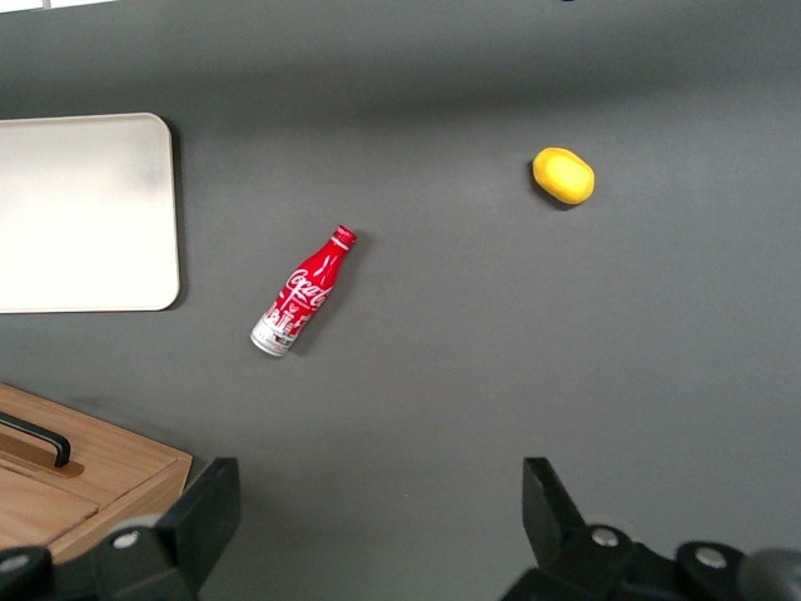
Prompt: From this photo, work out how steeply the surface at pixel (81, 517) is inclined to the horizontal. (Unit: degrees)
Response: 89

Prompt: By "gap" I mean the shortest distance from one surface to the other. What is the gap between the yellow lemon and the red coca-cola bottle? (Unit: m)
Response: 0.235

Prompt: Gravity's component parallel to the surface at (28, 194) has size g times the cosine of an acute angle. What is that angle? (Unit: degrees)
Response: 90

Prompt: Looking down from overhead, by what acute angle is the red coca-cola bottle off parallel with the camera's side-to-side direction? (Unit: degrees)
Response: 52

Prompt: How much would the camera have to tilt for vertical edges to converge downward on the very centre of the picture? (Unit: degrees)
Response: 6

